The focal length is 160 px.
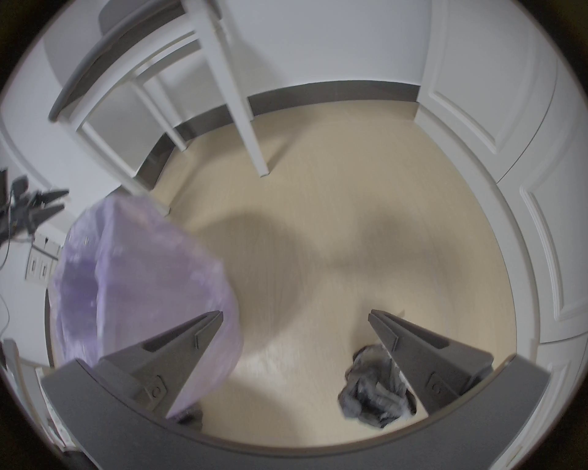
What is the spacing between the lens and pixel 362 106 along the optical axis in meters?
0.514

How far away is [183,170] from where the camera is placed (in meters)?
0.498

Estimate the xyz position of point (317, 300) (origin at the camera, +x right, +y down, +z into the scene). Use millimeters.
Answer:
(42, 113, 263)

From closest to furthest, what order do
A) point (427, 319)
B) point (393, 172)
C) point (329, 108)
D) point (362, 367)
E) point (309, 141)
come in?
point (362, 367), point (427, 319), point (393, 172), point (309, 141), point (329, 108)

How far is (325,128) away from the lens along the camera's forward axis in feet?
1.530

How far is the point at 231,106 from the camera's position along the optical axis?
23.0cm

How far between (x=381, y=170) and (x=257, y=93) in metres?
0.555

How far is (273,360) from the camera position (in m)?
0.229

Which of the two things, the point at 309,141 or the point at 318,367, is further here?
the point at 309,141

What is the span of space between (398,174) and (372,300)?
0.315m

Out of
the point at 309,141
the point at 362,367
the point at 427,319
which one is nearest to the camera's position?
the point at 362,367

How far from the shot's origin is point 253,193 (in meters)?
0.385

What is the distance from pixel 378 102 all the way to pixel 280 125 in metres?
0.472

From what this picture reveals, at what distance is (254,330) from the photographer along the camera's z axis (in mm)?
256

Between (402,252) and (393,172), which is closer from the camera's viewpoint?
(402,252)

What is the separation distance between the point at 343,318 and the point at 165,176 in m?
0.765

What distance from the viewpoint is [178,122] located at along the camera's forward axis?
0.513 meters

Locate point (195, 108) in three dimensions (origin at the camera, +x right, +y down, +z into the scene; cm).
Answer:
(-40.9, -53.1, 48.6)

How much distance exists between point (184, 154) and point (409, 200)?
82.3cm

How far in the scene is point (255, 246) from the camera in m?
0.324

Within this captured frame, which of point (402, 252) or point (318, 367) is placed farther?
point (402, 252)

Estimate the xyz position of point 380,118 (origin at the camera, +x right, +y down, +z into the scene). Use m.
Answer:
(0.324, -0.434, 0.463)

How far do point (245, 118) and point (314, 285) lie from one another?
1.127 feet
